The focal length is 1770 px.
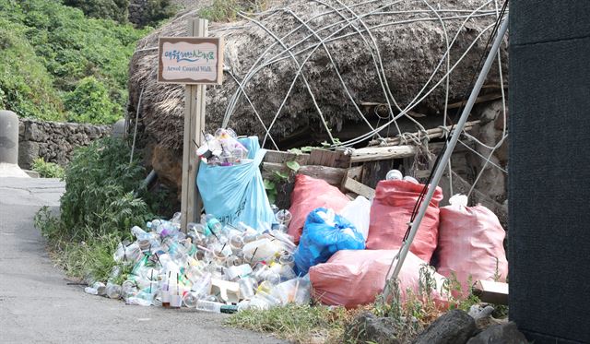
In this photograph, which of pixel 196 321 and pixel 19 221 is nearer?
pixel 196 321

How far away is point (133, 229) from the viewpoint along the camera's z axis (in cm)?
1614

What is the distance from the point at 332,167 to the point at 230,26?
141 inches

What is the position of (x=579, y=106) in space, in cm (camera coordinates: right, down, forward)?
(137, -32, 854)

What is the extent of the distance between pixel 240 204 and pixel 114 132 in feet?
69.4

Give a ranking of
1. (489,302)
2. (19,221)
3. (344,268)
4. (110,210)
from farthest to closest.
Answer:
(19,221) → (110,210) → (344,268) → (489,302)

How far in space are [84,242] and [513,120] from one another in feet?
28.3

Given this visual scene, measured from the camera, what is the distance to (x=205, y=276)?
45.8ft

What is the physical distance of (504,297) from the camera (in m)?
10.2

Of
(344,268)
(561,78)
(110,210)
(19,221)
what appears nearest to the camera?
(561,78)

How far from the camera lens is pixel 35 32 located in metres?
55.8

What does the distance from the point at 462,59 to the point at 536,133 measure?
9.70m

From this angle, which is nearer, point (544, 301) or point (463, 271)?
point (544, 301)

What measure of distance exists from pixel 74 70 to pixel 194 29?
37419 mm

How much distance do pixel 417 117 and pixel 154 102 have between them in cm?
288

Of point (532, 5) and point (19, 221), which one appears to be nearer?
point (532, 5)

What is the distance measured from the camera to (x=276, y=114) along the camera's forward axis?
58.4 ft

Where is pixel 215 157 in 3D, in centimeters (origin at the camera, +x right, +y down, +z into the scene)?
(-72, -13, 1596)

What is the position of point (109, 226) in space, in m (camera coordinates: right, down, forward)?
(-1.80, 0.53, 17.11)

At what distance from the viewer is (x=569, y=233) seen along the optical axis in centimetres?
855

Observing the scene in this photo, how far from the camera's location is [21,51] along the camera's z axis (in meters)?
50.2

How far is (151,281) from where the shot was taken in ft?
45.5

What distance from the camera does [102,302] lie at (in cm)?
1348
